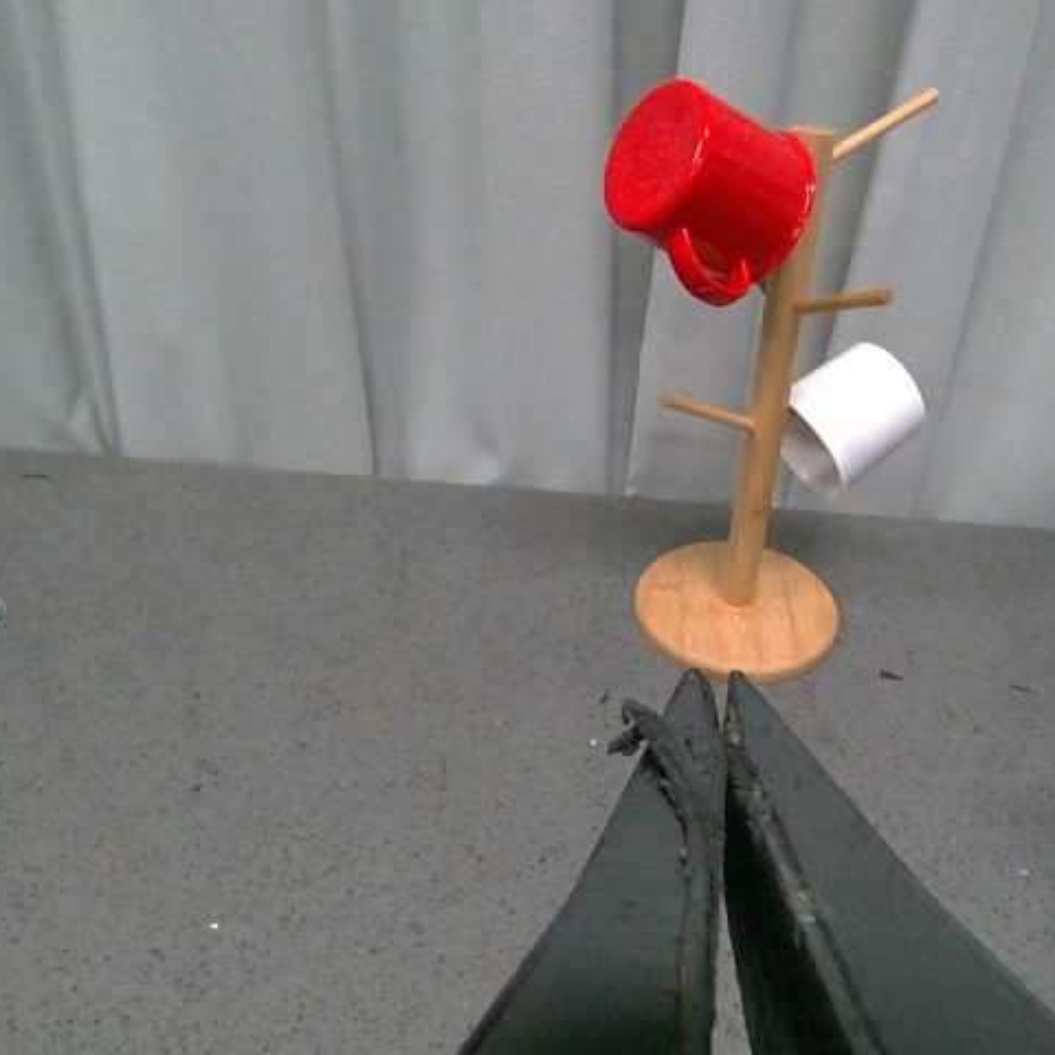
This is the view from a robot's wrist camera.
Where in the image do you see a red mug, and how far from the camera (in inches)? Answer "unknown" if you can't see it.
(706, 176), 14 in
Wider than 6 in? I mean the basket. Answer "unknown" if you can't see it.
unknown
